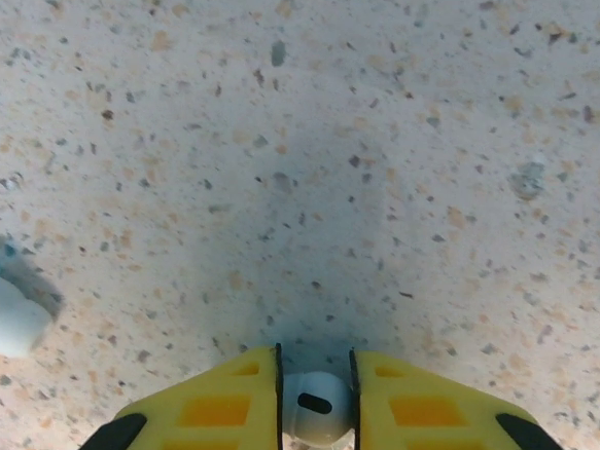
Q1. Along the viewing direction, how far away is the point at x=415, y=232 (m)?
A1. 0.092 metres.

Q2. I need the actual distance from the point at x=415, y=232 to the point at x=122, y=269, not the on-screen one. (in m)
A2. 0.069 metres.

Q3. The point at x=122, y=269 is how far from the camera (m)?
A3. 0.096 metres.

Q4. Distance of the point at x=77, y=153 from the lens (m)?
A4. 0.094 metres.

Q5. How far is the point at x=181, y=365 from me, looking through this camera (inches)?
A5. 3.8 inches.

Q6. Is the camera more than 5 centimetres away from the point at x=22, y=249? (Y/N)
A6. Y.

